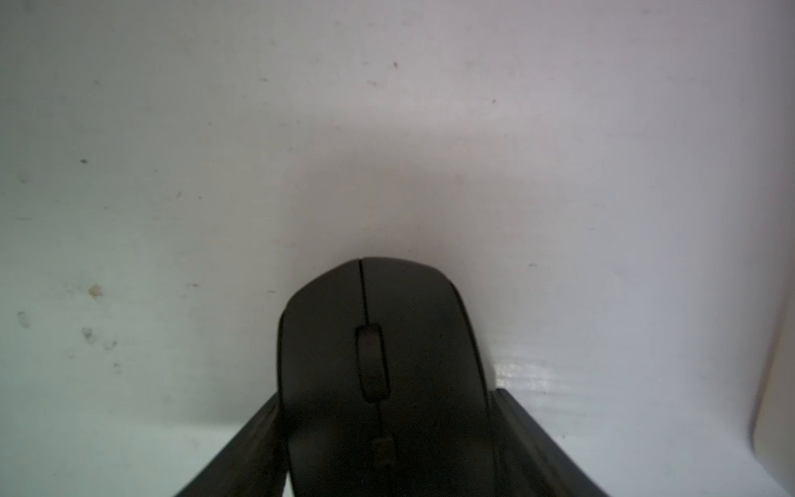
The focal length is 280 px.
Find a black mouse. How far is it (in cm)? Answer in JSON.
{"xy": [385, 401], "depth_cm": 7.0}
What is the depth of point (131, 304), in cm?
9.3
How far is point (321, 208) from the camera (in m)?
0.09
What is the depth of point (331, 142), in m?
0.08
